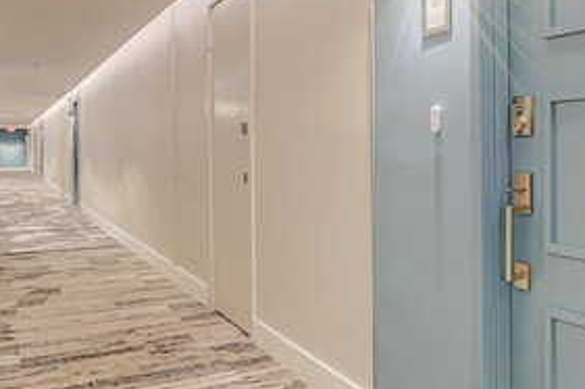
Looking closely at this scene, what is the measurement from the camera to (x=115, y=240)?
9.09 m

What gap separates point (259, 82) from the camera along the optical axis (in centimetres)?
401

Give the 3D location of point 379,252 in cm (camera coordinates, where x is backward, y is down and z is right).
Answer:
(-273, 25, 38)

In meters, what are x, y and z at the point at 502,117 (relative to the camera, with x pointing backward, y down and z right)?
(-2.03, -0.25, 0.70)

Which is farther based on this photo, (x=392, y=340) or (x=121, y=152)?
(x=121, y=152)

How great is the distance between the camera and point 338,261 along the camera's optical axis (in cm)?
312

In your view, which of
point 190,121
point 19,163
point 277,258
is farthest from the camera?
point 19,163

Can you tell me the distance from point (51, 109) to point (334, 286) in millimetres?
17429

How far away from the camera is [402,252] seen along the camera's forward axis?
255 centimetres

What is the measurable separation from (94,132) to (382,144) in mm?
9442

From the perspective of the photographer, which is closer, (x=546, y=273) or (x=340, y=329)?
(x=546, y=273)

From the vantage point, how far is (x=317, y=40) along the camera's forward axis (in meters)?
3.22

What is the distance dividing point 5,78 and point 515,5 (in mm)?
11041

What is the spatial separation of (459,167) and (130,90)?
681cm

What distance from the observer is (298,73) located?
345cm

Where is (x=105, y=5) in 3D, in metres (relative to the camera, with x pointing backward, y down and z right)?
(-5.78, -1.65, -1.57)

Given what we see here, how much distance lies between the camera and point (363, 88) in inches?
110

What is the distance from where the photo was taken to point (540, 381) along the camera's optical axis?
200 centimetres

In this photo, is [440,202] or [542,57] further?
[440,202]

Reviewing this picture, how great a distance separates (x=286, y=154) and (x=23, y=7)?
347 centimetres

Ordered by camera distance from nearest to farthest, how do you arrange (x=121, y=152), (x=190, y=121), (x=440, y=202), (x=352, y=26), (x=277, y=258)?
(x=440, y=202) → (x=352, y=26) → (x=277, y=258) → (x=190, y=121) → (x=121, y=152)

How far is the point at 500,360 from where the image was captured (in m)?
2.11

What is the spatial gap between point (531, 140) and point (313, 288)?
1725mm
